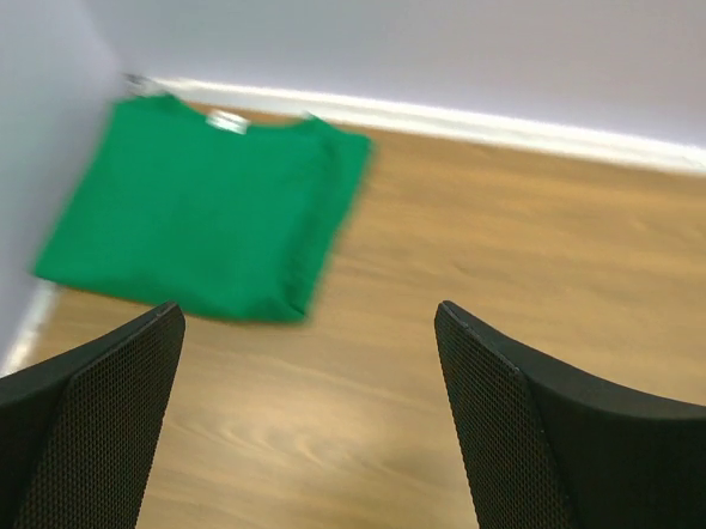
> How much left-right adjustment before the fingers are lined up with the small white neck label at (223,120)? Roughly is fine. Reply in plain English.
For the small white neck label at (223,120): 10 centimeters to the left.
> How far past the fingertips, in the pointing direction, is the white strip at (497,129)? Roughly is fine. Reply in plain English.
Estimated 31 centimeters.
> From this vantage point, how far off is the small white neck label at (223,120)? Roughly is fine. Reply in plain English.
Roughly 48 centimeters from the viewpoint.
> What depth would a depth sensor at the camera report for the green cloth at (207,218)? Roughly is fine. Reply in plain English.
The green cloth at (207,218) sits about 43 centimeters away.
